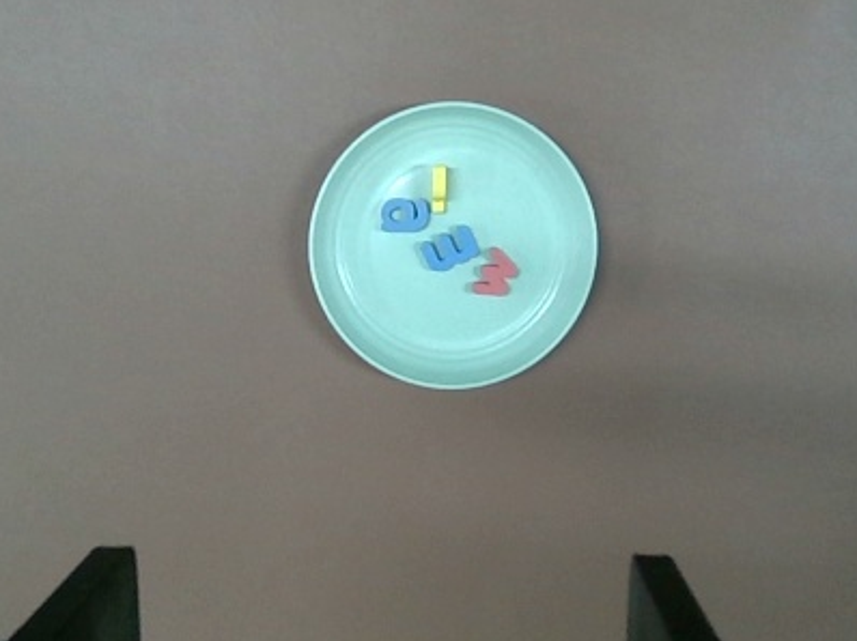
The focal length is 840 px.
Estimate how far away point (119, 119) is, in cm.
58.2
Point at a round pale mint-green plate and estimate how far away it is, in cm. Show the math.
Location: (418, 323)
Edges: (326, 308), (582, 181)
Apparent size = sqrt((582 - 326)^2 + (308 - 181)^2) = 286 px
True size: about 19.9 cm
Distance = focal length * true size / apparent size = 840 * 19.9 / 286 = 58.4 cm
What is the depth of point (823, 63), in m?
0.594
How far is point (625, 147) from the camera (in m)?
0.597
